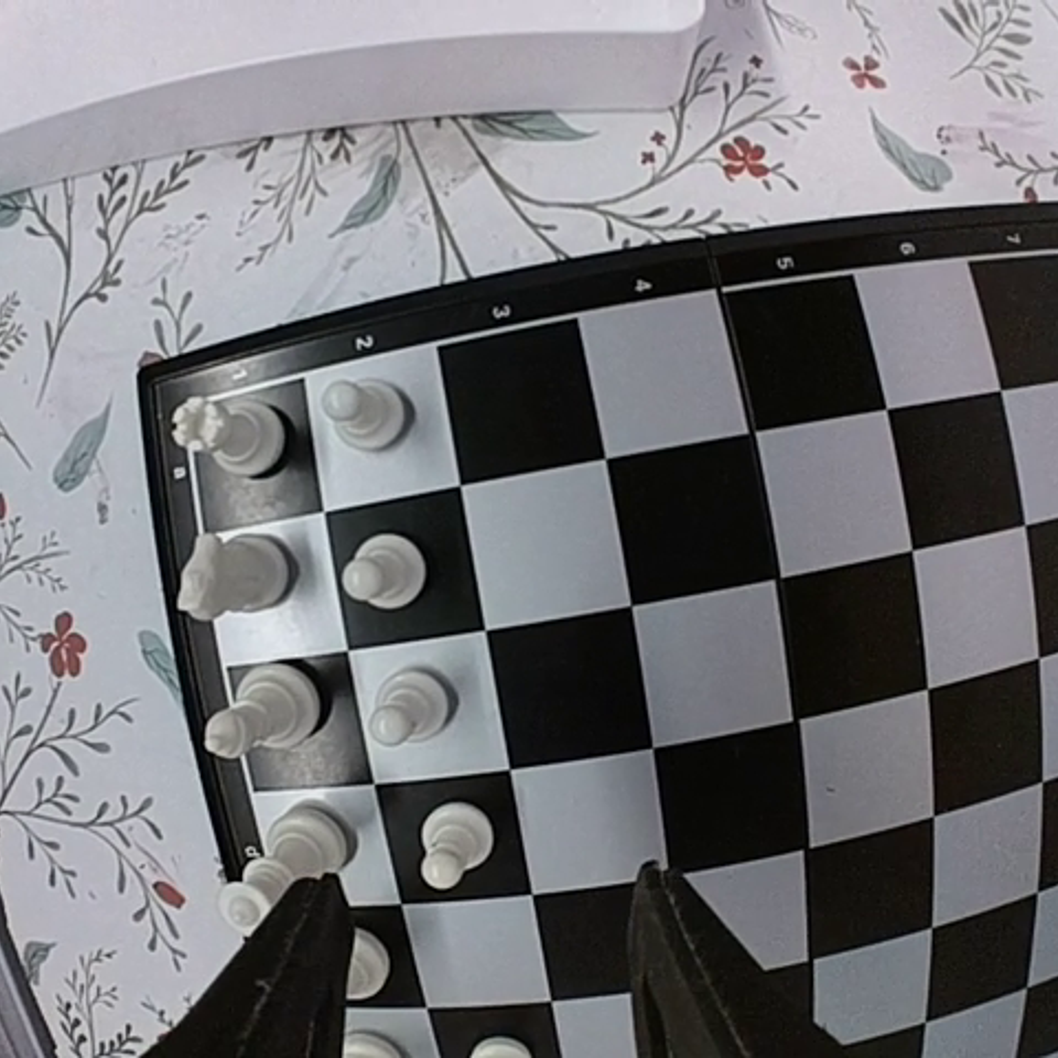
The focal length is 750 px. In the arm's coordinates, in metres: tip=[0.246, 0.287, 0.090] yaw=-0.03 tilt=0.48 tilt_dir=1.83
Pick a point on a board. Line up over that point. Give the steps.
Board: pixel (792, 516)
Where the gripper would land: (528, 767)
Offset right in the image ~ 0.058 m
Offset up in the image ~ 0.053 m
Image right, in the arm's axes = (cos(yaw), sin(yaw)) = (cos(-0.03), sin(-0.03)) = (1.000, -0.030)
Image up, in the arm's axes = (-sin(yaw), cos(yaw)) = (0.030, 1.000)
Move = offset right * image right + offset up * image up = 0.058 * (1.000, -0.030) + 0.053 * (0.030, 1.000) = (0.060, 0.051) m
Target = tip + move = (0.246, 0.287) + (0.060, 0.051) = (0.306, 0.338) m
Distance to move = sqrt(0.060**2 + 0.051**2) = 0.079 m
Already lined up (within 0.02 m)? 0.079 >= 0.02, so no
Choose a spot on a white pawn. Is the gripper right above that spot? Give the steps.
White pawn: pixel (459, 838)
Where the gripper would land: (528, 767)
Offset right in the image ~ -0.014 m
Offset up in the image ~ -0.014 m
Image right, in the arm's axes = (cos(yaw), sin(yaw)) = (cos(-0.03), sin(-0.03)) = (1.000, -0.030)
Image up, in the arm's axes = (-sin(yaw), cos(yaw)) = (0.030, 1.000)
Move = offset right * image right + offset up * image up = -0.014 * (1.000, -0.030) + (-0.014) * (0.030, 1.000) = (-0.014, -0.014) m
Target = tip + move = (0.246, 0.287) + (-0.014, -0.014) = (0.232, 0.273) m
Distance to move = sqrt((-0.014)**2 + (-0.014)**2) = 0.01980 m
Lined up (within 0.02 m)? 0.01980 < 0.02, so yes
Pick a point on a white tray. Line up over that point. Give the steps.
White tray: pixel (3, 98)
Where the gripper would land: (528, 767)
Offset right in the image ~ -0.180 m
Offset up in the image ~ 0.212 m
Image right, in the arm's axes = (cos(yaw), sin(yaw)) = (cos(-0.03), sin(-0.03)) = (1.000, -0.030)
Image up, in the arm's axes = (-sin(yaw), cos(yaw)) = (0.030, 1.000)
Move = offset right * image right + offset up * image up = -0.180 * (1.000, -0.030) + 0.212 * (0.030, 1.000) = (-0.174, 0.217) m
Target = tip + move = (0.246, 0.287) + (-0.174, 0.217) = (0.072, 0.504) m
Distance to move = sqrt((-0.174)**2 + 0.217**2) = 0.278 m
Already lined up (within 0.02 m)? 0.278 >= 0.02, so no
